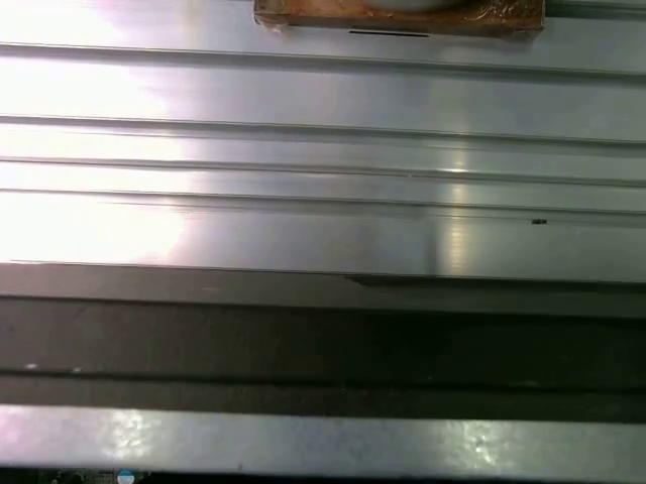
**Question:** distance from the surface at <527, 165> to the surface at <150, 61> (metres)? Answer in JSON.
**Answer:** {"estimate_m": 0.220}

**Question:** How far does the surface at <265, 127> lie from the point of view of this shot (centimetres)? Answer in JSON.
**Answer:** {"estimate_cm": 22.2}

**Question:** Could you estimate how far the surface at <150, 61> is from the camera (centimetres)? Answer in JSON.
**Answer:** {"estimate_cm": 22.1}

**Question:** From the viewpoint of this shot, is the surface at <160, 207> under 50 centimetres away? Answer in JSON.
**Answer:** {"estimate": true}

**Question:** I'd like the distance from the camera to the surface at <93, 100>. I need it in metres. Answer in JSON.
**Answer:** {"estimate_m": 0.219}

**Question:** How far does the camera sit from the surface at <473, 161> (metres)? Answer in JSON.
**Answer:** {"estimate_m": 0.226}

